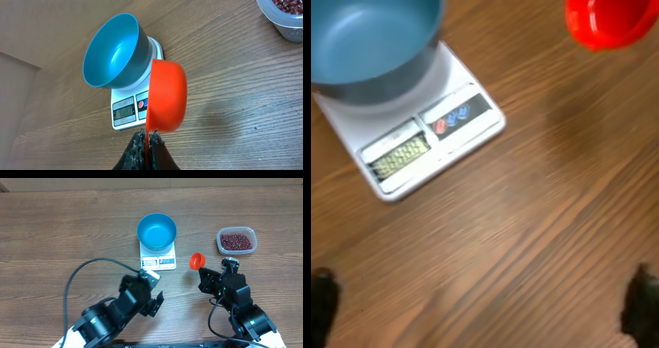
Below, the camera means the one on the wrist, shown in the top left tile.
The estimate for the length of the scoop at <165, 96> is 2.1 inches.
The span of the scoop at <165, 96> from edge to edge is 1.1 inches.
The range from the camera to the scoop at <165, 96> is 4.1 inches.
